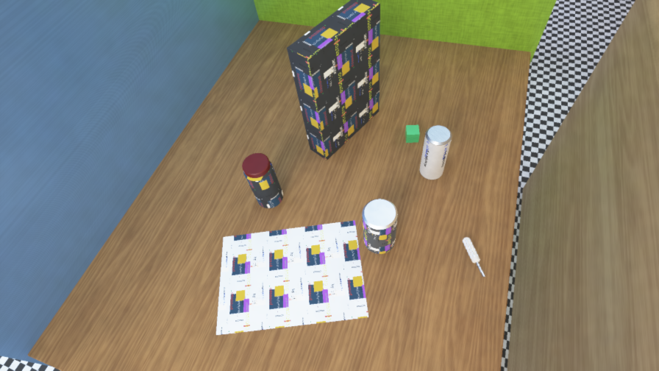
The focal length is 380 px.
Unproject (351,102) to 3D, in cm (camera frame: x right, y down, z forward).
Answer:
(5.2, -19.2, 88.0)

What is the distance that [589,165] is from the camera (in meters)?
0.954

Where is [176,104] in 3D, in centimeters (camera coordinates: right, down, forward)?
(-40.4, -21.2, 99.9)

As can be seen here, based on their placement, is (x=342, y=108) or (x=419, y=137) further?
(x=419, y=137)

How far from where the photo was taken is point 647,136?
712 millimetres

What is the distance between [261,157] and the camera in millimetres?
786

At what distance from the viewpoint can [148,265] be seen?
32.73 inches

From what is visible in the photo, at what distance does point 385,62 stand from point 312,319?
75.3 centimetres

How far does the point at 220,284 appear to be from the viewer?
31.10 inches

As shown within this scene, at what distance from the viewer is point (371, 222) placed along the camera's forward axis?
0.697 meters

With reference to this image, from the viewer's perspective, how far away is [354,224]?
2.735ft

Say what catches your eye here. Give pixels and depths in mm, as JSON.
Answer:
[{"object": "can", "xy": [379, 225], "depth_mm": 692}, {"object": "screwdriver", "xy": [472, 253], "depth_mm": 754}, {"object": "box", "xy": [338, 75], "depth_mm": 782}]

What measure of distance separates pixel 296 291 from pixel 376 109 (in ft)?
1.672

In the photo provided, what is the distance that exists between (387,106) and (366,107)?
9.7 centimetres

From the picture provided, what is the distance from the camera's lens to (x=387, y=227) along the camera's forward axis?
2.269 feet

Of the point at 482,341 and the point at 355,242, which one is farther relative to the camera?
the point at 355,242

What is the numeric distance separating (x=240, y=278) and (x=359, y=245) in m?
0.259

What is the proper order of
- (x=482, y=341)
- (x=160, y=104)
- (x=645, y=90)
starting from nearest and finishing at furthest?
(x=482, y=341), (x=645, y=90), (x=160, y=104)
